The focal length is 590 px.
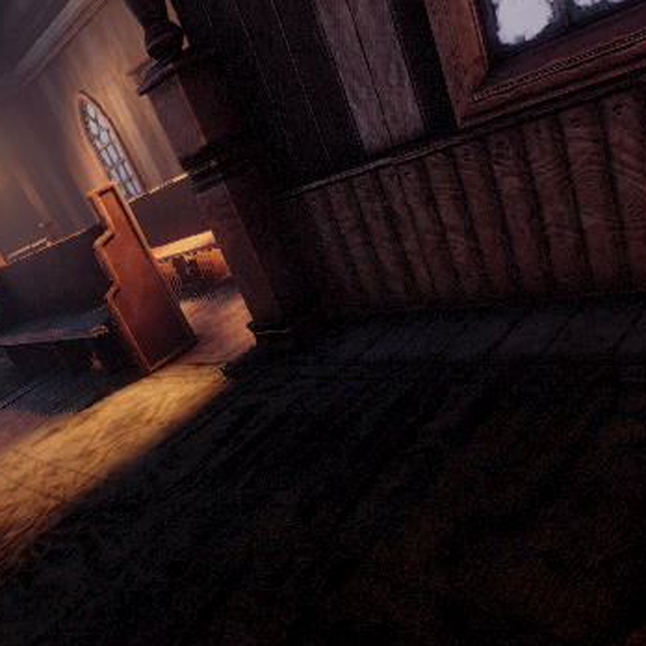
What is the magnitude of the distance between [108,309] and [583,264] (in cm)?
296

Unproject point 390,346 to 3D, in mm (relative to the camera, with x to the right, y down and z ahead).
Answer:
(336, 145, 3176)

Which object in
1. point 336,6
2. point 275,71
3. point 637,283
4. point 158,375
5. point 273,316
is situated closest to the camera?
point 637,283

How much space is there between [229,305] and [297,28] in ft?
8.77

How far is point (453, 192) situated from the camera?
118 inches

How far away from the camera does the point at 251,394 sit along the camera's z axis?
3.19 meters

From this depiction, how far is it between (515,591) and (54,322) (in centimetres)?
479

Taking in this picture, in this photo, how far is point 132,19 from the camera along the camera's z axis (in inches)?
378

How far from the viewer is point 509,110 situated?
8.68ft

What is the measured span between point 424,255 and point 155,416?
1.78 metres

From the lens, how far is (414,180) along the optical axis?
3103 mm

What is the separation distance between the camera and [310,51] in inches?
124

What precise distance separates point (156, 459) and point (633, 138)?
95.6 inches

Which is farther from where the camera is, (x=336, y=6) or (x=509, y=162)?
(x=336, y=6)

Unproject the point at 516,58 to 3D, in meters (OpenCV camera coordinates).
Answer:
(0.72, -0.99, 2.58)

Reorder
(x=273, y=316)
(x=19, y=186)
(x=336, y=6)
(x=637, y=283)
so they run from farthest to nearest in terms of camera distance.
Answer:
(x=19, y=186), (x=273, y=316), (x=336, y=6), (x=637, y=283)

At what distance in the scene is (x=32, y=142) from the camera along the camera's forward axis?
1245 cm

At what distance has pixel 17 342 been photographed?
17.4 ft

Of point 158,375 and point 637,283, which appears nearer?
point 637,283

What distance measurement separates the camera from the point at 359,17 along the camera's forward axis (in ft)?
9.63

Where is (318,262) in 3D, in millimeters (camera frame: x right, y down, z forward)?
(-51, -341, 3770)

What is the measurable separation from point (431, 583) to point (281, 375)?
1.86 metres
